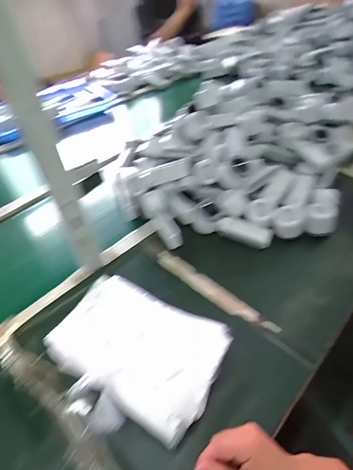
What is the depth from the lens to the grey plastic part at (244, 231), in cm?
65.8
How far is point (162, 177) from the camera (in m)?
0.705
